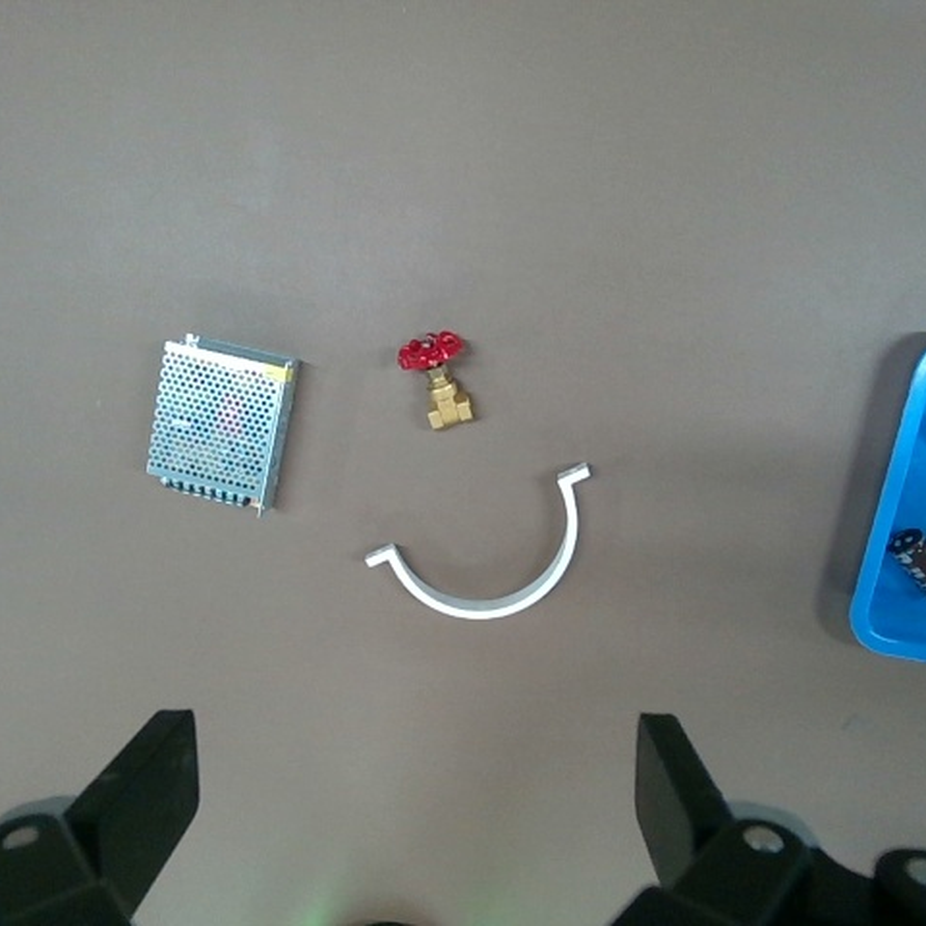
**Question:** How close are the fingertips to the valve, distance-wise?
a. 43.5 centimeters b. 30.9 centimeters
**Answer:** a

